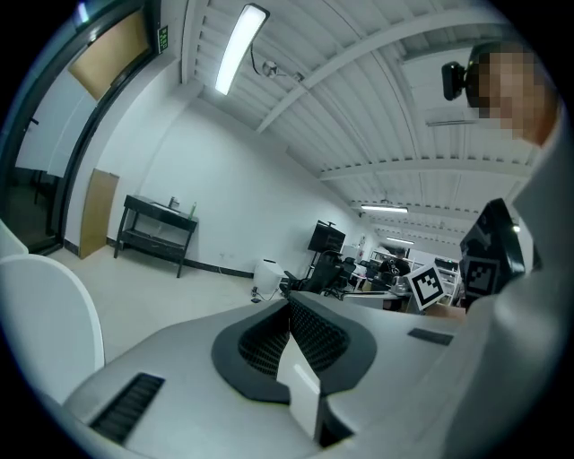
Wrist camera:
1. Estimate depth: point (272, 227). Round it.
2.9 meters.
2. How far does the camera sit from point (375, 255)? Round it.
5.4 meters.
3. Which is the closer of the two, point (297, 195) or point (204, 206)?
Point (204, 206).
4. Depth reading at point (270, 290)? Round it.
2.3 meters.
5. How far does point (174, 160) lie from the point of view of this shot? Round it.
1.7 meters.
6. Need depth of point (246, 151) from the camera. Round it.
2.3 meters.
